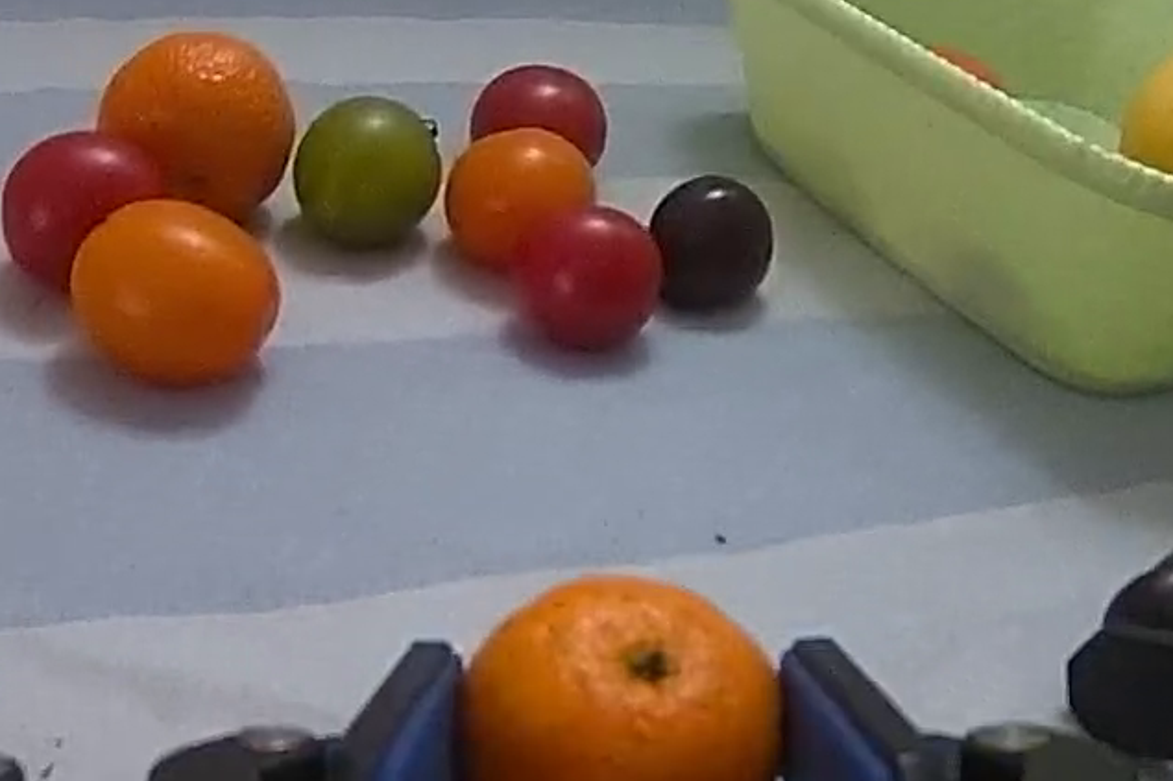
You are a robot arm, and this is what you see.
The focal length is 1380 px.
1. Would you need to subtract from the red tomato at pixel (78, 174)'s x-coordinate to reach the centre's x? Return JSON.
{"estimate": "no"}
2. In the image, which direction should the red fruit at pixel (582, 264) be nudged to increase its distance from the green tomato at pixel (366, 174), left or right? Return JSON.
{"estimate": "right"}
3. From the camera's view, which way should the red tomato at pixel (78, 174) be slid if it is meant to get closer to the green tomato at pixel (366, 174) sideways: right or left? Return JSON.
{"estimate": "right"}
